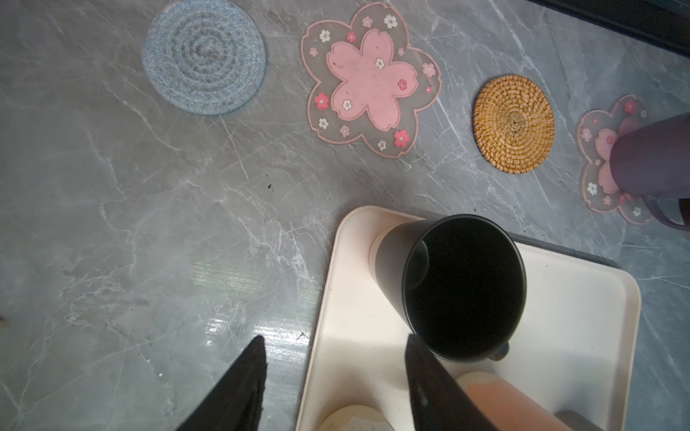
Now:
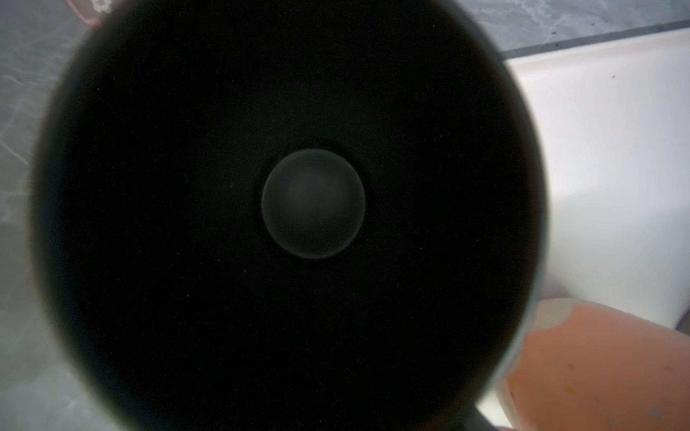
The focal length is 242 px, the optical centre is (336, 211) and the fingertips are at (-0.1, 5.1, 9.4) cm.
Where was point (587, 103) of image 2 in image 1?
[531, 273]
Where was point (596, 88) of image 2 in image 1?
[537, 269]
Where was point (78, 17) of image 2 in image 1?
[309, 124]
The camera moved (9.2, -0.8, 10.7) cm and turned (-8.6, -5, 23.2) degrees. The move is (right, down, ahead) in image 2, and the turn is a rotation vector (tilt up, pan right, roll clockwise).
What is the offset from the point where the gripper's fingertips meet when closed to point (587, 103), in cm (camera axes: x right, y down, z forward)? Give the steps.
Match in image 1: (531, 273)
Lens distortion: small, but non-square pixels can throw off triangulation
Depth ≈ 15.1 cm
Right of the camera ≈ 15.7 cm
Down from the camera ≈ -6.3 cm
From the fingertips = (right, down, depth) − fingertips = (15.7, -6.3, 15.1) − (-0.1, 5.1, 9.4) = (15.8, -11.4, 5.7) cm
Would closing now pinch that exact spot? no
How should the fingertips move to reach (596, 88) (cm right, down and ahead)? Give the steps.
Match in image 1: (537, 269)
Lens distortion: small, but non-square pixels can throw off triangulation
Depth ≈ 15.1 cm
Right of the camera ≈ 16.3 cm
Down from the camera ≈ -7.2 cm
From the fingertips = (right, down, depth) − fingertips = (16.3, -7.2, 15.1) − (-0.1, 5.1, 9.4) = (16.4, -12.3, 5.7) cm
Would closing now pinch that exact spot? no
